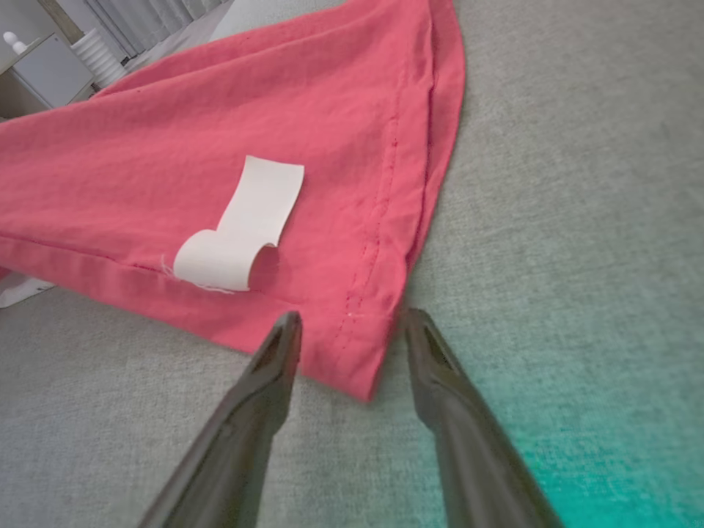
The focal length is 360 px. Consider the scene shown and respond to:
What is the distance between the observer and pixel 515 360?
8.8 centimetres

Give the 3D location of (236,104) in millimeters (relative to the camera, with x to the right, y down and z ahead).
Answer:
(-59, -81, 189)

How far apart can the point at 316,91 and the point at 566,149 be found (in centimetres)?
11.9

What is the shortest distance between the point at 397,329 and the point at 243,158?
0.356 ft

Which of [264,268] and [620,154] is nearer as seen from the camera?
[620,154]

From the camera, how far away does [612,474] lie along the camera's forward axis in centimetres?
7.0

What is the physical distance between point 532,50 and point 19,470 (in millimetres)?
272

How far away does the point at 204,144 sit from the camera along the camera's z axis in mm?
174

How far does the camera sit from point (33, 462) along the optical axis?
0.133 metres

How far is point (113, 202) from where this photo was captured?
16.3 cm

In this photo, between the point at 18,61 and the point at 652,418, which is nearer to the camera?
the point at 652,418

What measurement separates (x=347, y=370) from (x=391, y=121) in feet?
0.345

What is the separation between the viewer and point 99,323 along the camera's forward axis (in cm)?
16.0

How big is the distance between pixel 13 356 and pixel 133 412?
0.366ft

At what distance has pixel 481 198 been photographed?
11.8cm

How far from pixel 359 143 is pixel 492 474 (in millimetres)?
128

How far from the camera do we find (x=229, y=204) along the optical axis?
152mm

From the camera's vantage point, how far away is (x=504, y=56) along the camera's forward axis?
6.25 inches

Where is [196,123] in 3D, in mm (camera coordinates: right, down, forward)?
(-78, -70, 185)

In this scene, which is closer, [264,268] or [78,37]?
[264,268]

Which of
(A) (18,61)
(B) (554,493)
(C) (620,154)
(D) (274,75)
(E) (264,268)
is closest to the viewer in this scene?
(B) (554,493)

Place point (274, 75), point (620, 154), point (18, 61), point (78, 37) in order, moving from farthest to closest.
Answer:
point (78, 37) → point (18, 61) → point (274, 75) → point (620, 154)

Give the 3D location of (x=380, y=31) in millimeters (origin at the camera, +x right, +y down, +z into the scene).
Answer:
(14, -118, 191)
